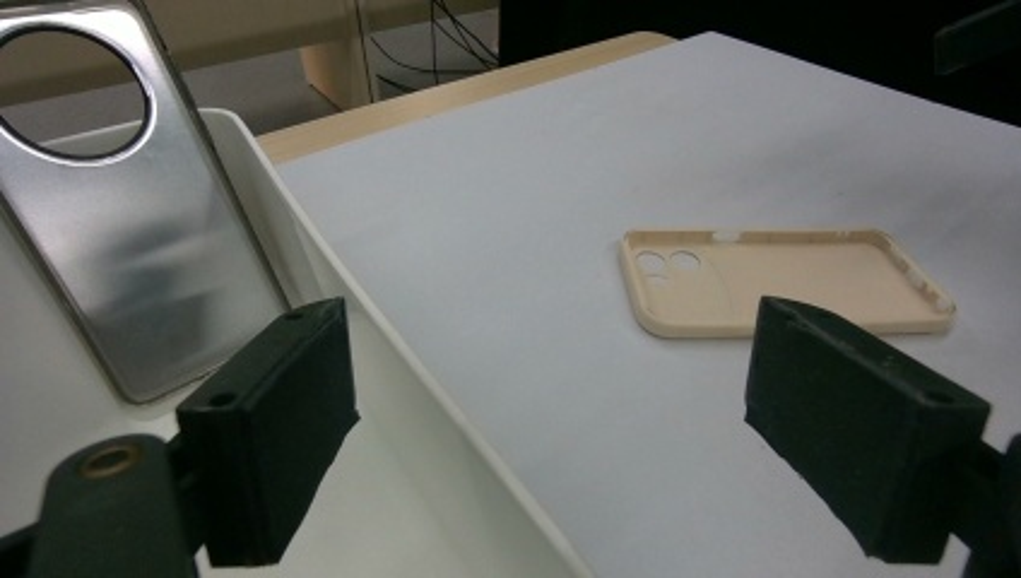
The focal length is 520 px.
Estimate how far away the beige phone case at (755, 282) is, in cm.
29.9
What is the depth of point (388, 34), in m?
2.22
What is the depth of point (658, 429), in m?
0.23
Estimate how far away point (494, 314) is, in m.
0.28
